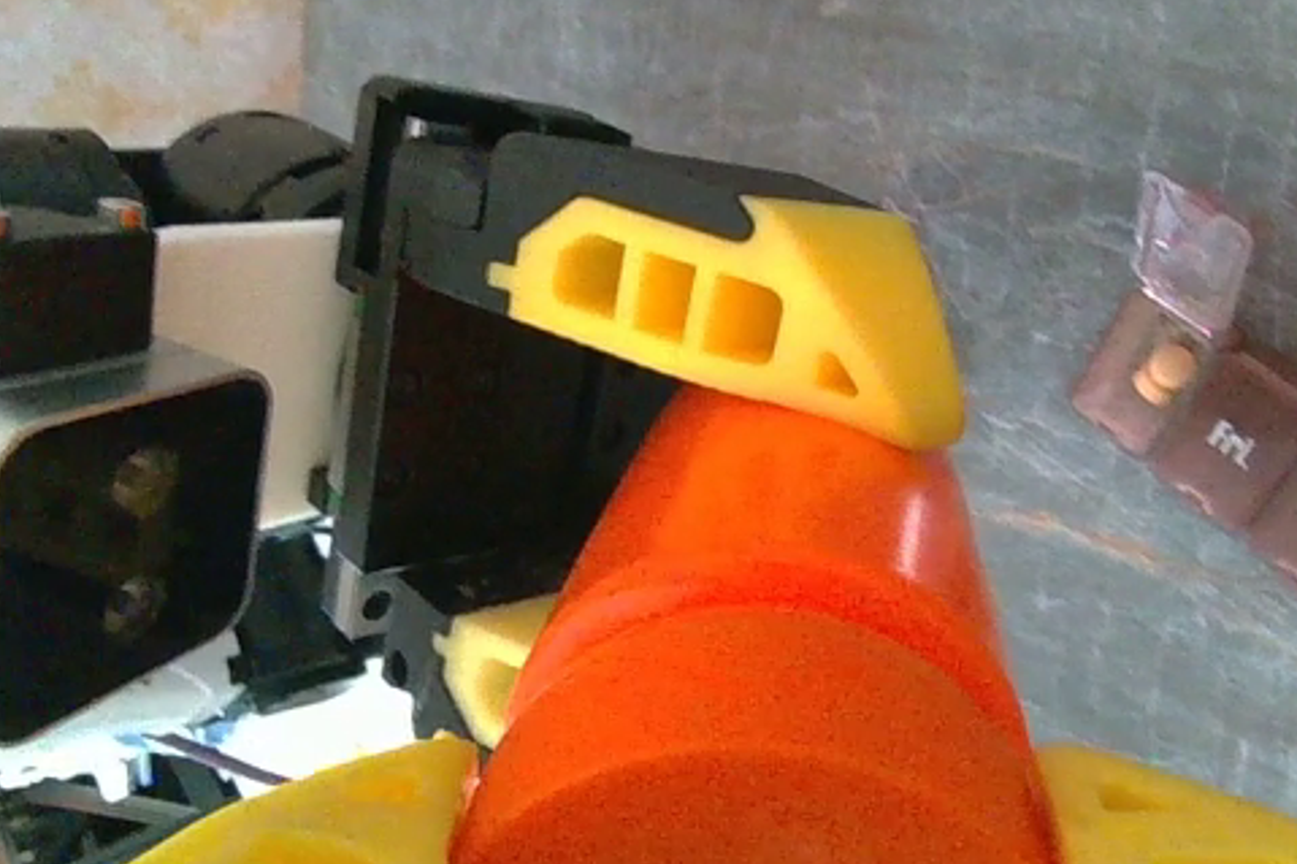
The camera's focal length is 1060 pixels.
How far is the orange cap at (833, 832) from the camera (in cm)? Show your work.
Real size ≈ 4.1 cm
Opposite edges: (456, 832), (1049, 832)
Apparent size = 1049 − 456 = 593 px
Depth = focal length × real size / apparent size = 1060 × 4.1 / 593 = 7.3 cm
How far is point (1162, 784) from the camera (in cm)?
7.9
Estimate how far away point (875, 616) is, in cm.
9.2
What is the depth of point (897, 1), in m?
0.321
